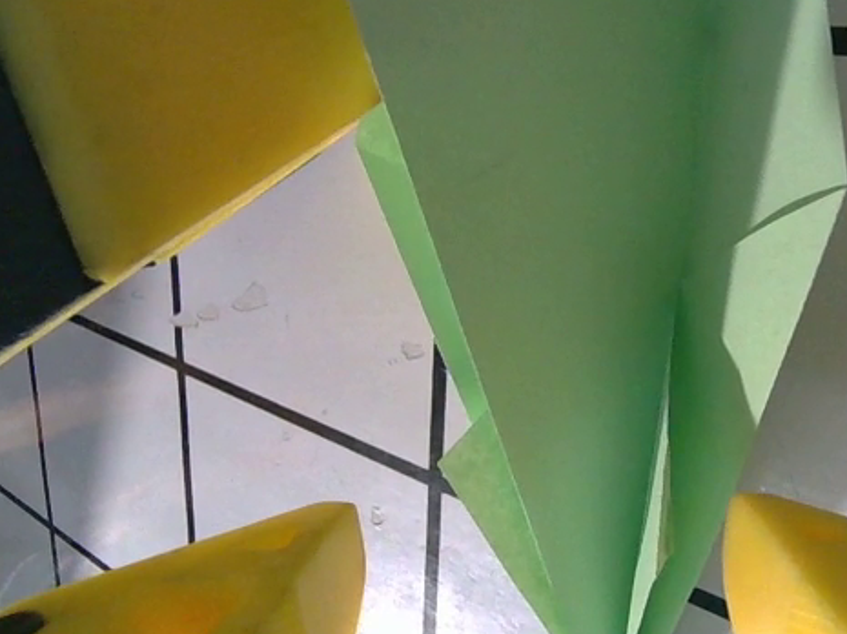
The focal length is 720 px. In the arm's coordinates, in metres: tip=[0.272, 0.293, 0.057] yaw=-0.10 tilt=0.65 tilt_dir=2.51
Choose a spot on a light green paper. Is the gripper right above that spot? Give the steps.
Light green paper: pixel (603, 159)
Where the gripper would land: (587, 498)
Error right in the image ≈ 0.003 m
Error up in the image ≈ 0.049 m
Image right, in the arm's axes = (cos(yaw), sin(yaw)) = (cos(-0.10), sin(-0.10)) = (0.995, -0.100)
Image up, in the arm's axes = (-sin(yaw), cos(yaw)) = (0.100, 0.995)
Move = error right × image right + error up × image up = 0.003 × (0.995, -0.100) + 0.049 × (0.100, 0.995) = (0.008, 0.048) m
New position = tip + move = (0.272, 0.293) + (0.008, 0.048) = (0.280, 0.341) m
Length of the move = √(0.008² + 0.048²) = 0.049 m
Lined up (within 0.02 m)? 0.049 ≥ 0.02, so no
